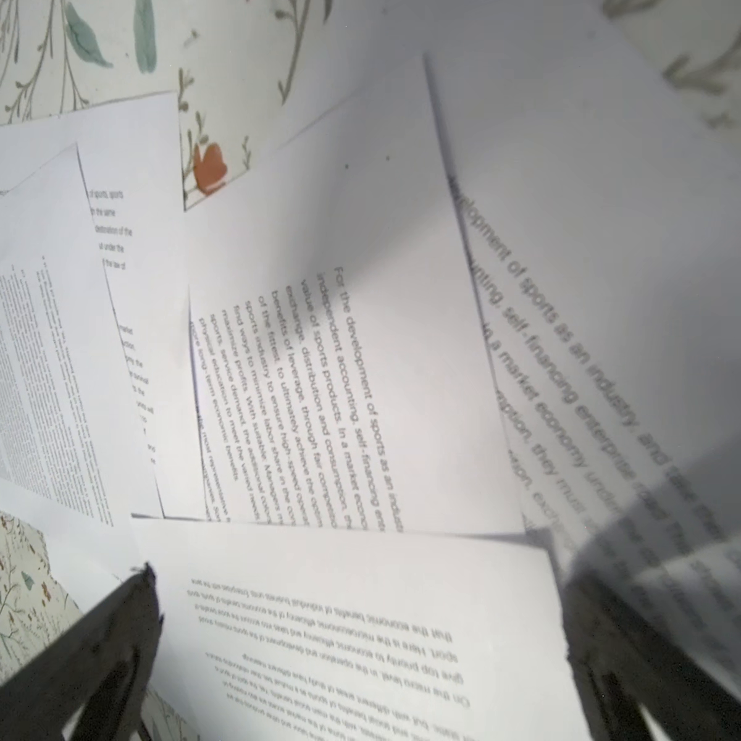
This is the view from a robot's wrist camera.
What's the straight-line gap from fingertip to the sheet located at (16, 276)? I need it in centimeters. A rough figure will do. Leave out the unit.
26
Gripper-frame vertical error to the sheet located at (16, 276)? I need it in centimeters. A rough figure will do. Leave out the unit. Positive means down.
-2
